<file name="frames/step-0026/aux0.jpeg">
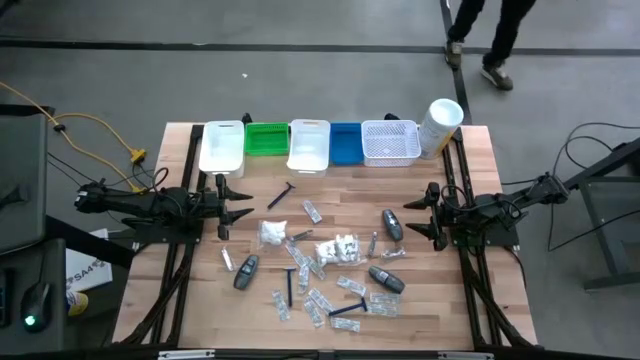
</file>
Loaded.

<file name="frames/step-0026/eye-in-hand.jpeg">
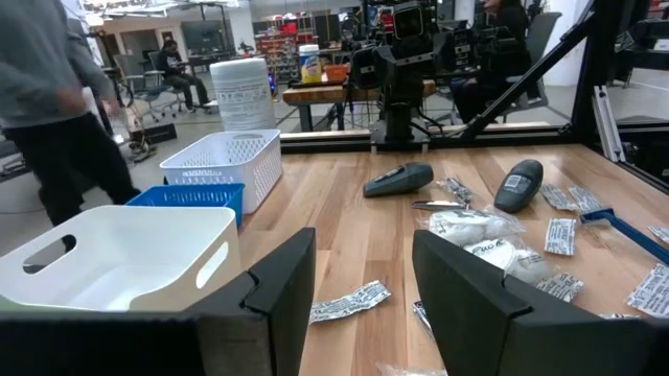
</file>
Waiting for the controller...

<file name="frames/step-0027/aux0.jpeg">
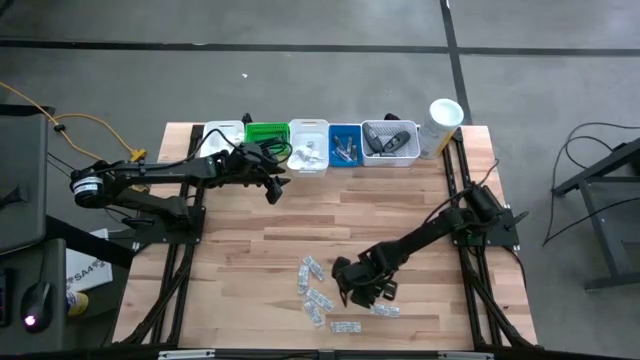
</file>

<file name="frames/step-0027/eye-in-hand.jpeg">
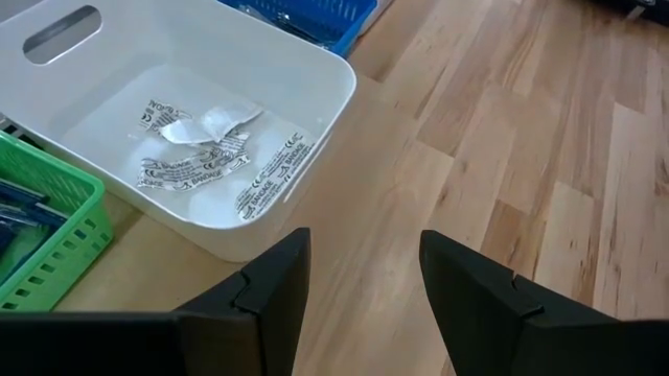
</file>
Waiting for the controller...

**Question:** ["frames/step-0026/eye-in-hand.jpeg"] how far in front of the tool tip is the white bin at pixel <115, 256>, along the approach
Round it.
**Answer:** 26 centimetres more.

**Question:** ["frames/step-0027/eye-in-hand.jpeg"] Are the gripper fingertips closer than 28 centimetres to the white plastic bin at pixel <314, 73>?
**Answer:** yep

